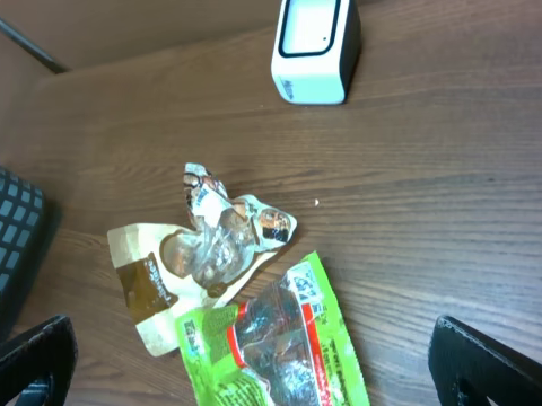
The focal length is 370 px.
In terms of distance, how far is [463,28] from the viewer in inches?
16.81

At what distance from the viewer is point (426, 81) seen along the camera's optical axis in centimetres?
42.2

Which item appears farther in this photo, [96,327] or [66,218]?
[66,218]

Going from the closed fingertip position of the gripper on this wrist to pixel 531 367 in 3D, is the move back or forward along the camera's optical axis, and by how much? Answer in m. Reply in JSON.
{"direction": "back", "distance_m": 0.027}

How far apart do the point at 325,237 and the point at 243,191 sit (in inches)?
5.17

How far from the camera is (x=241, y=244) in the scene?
411 millimetres

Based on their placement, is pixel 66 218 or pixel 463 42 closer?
pixel 463 42

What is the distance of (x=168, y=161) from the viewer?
1.846 feet

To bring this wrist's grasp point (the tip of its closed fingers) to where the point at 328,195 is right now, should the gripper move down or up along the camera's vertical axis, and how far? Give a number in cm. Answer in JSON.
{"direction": "up", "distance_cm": 4.3}

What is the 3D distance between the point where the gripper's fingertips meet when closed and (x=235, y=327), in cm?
27.4

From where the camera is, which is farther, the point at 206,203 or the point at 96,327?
the point at 96,327

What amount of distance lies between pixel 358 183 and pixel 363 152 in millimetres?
39

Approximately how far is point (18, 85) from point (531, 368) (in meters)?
1.167

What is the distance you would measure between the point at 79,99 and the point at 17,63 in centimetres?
31.7

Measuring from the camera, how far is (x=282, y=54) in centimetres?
44.7

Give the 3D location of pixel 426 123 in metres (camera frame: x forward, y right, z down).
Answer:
(0.401, 0.166, -0.085)

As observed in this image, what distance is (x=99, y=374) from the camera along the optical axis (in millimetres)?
457

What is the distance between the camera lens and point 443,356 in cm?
9.1

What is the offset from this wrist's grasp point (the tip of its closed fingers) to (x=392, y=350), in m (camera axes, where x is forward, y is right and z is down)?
(0.234, 0.112, 0.096)

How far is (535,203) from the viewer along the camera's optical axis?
0.328m

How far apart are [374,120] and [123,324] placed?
1.339 ft

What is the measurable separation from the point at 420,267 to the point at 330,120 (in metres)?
0.209

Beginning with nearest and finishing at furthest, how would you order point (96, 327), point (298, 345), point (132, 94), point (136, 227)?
1. point (298, 345)
2. point (136, 227)
3. point (96, 327)
4. point (132, 94)

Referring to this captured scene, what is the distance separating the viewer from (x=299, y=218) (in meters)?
0.422

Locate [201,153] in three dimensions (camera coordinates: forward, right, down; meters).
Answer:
(0.537, -0.103, -0.072)

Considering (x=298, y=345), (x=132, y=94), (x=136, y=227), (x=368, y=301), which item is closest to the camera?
(x=298, y=345)

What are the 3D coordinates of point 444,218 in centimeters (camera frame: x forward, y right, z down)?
(35.5, 16.4, 1.4)
